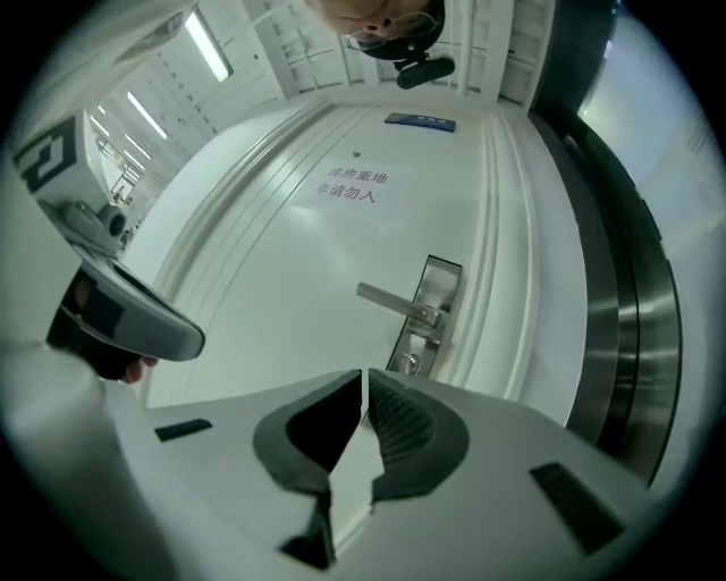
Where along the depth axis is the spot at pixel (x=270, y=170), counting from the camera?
54.6cm
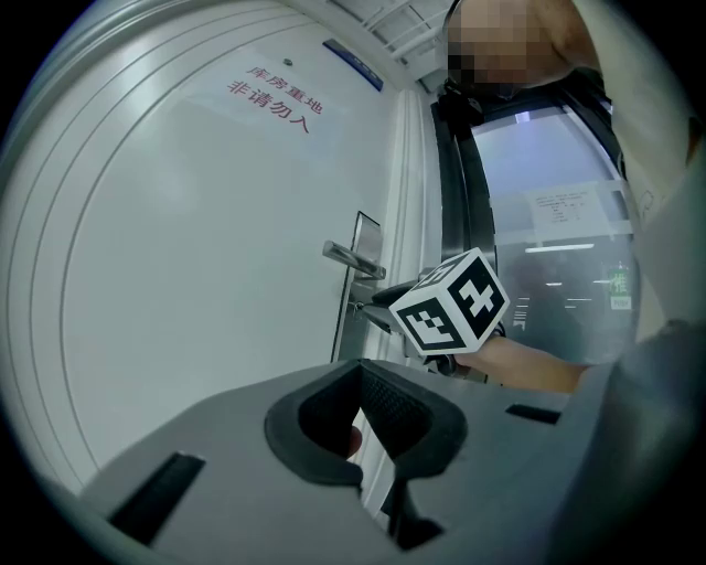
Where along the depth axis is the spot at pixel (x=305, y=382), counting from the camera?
7.6cm
